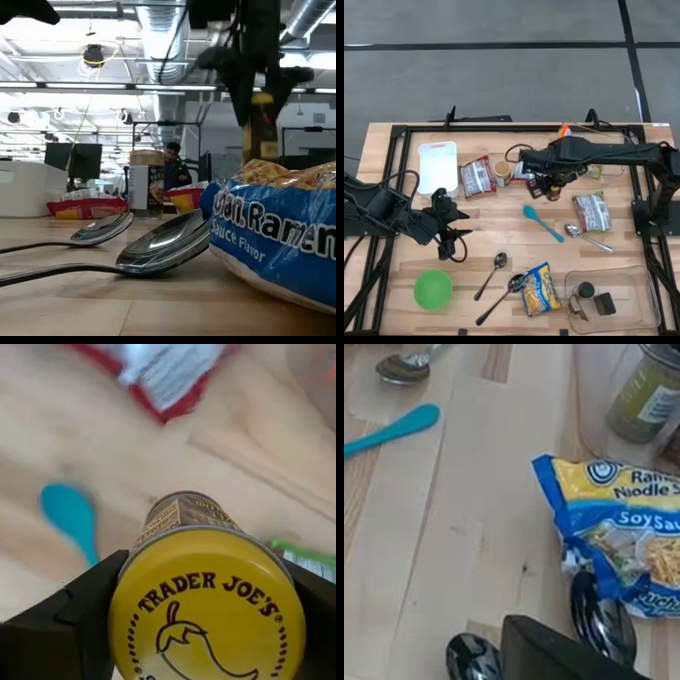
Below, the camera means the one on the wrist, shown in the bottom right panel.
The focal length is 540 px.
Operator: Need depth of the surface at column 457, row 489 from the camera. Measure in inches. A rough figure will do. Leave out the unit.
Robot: 16
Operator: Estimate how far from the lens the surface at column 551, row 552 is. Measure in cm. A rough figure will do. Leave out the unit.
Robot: 40
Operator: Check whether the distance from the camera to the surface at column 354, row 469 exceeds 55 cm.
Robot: No
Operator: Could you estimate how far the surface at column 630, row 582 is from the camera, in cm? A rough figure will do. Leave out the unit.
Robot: 36
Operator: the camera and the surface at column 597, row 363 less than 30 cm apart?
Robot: No
